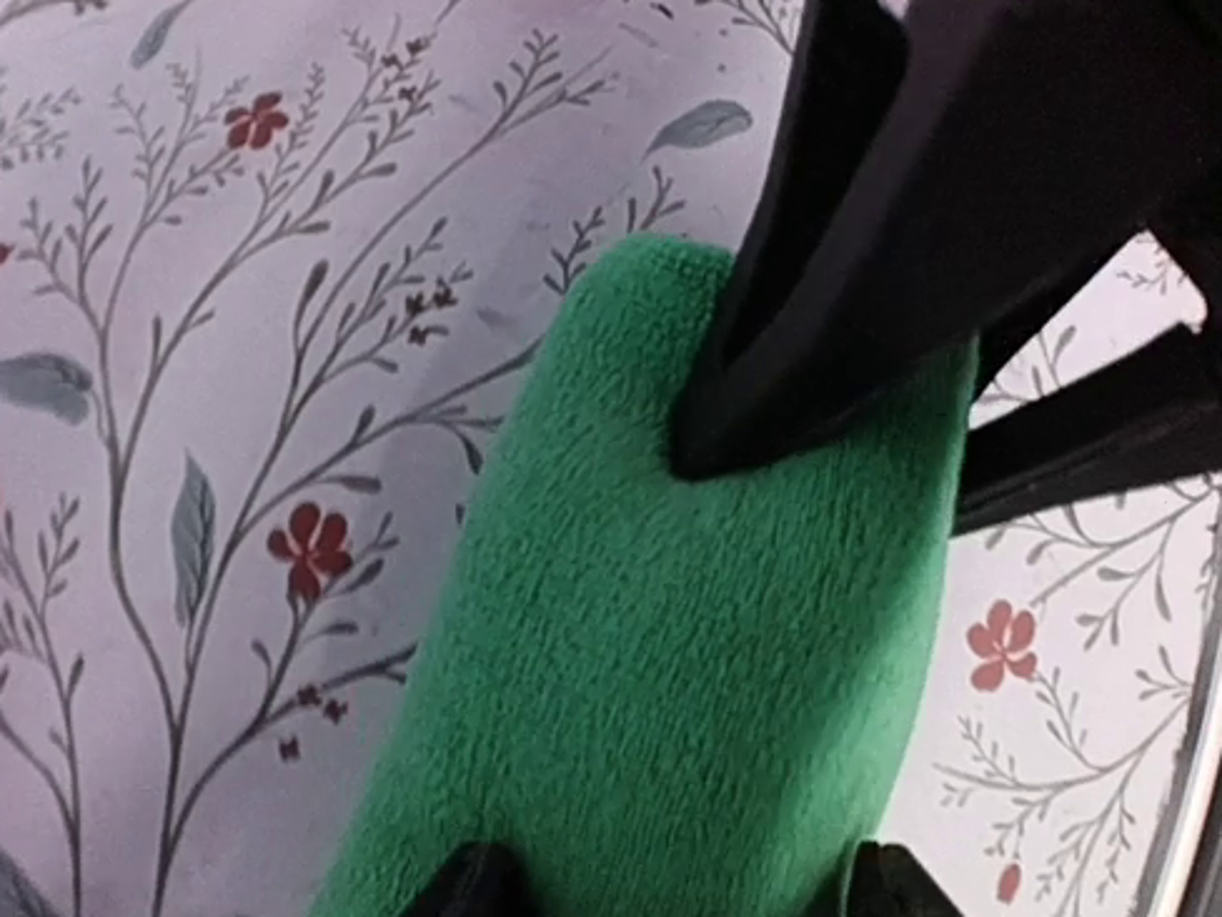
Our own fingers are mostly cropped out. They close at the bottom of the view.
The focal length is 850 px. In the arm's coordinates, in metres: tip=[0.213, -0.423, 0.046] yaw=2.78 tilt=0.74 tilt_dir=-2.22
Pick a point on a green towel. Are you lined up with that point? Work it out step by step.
Green towel: at (667, 687)
Spot straight below the gripper: (681, 883)
Gap right in the picture ≈ -0.003 m
Gap up in the picture ≈ 0.025 m
Picture right, in the arm's axes = (cos(yaw), sin(yaw)) = (cos(2.78), sin(2.78)) = (-0.935, 0.354)
Picture up, in the arm's axes = (-sin(yaw), cos(yaw)) = (-0.354, -0.935)
Move = gap right * picture right + gap up * picture up = -0.003 * (-0.935, 0.354) + 0.025 * (-0.354, -0.935) = (-0.006, -0.024) m
New position = tip + move = (0.213, -0.423) + (-0.006, -0.024) = (0.207, -0.447) m
Distance to move = sqrt((-0.006)^2 + (-0.024)^2) = 0.025 m
Lined up (within 0.02 m)? 0.025 >= 0.02, so no
